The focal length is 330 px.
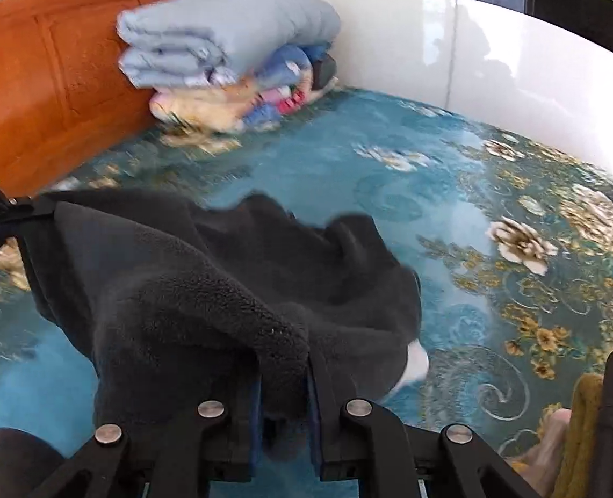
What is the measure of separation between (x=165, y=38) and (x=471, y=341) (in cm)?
97.2

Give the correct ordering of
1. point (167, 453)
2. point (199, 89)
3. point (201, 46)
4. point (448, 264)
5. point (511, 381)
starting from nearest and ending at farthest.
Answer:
1. point (167, 453)
2. point (511, 381)
3. point (448, 264)
4. point (201, 46)
5. point (199, 89)

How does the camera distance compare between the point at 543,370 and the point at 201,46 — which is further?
the point at 201,46

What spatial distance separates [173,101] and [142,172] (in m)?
0.34

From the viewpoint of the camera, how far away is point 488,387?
332 millimetres

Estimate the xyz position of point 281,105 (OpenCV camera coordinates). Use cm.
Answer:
(-7.6, -48.7, 104.0)

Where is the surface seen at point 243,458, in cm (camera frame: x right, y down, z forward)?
(-1.3, 4.7, 6.2)

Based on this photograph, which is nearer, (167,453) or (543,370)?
(167,453)

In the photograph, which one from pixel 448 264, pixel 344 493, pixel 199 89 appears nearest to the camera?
pixel 344 493

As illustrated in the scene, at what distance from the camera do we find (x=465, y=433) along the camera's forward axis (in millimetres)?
65

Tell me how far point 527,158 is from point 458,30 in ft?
2.53

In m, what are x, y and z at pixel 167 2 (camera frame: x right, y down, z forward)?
(-0.410, -0.779, 0.750)

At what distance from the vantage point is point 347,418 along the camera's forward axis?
7.2 cm

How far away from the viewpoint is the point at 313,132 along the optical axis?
94.0cm

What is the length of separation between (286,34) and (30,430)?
3.481ft

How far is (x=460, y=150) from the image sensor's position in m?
0.89

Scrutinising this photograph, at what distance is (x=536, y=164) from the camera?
0.88 m

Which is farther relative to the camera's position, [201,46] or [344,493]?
[201,46]

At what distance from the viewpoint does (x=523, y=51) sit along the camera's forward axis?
109.2 centimetres

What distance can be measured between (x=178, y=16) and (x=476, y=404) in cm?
103.0

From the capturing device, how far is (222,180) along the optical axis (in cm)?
70.8

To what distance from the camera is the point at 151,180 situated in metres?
0.72
